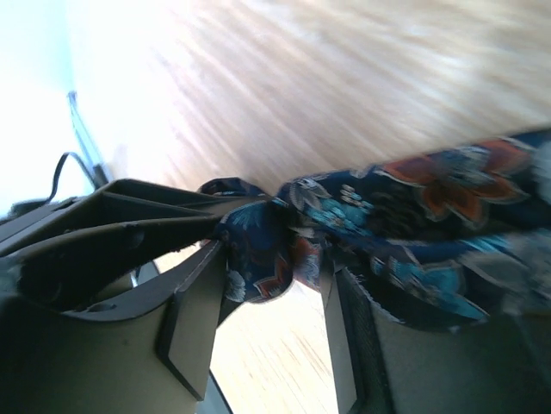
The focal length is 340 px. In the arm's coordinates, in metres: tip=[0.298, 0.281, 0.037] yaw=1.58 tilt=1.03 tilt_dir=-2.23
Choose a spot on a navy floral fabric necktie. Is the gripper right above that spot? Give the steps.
Navy floral fabric necktie: at (448, 226)
Where the gripper would land: (310, 234)
Gap right in the image ≈ 0.067 m
Gap up in the image ≈ 0.026 m
Image right, in the arm's axes = (cos(yaw), sin(yaw)) = (cos(1.58), sin(1.58)) = (-0.009, 1.000)
Image up, in the arm's axes = (-sin(yaw), cos(yaw)) = (-1.000, -0.009)
Move = gap right × image right + gap up × image up = 0.067 × (-0.009, 1.000) + 0.026 × (-1.000, -0.009) = (-0.027, 0.067) m
New position = tip + move = (0.298, 0.281) + (-0.027, 0.067) = (0.271, 0.348) m
Length of the move = √((-0.027)² + 0.067²) = 0.072 m
Lined up (within 0.02 m)? 0.072 ≥ 0.02, so no
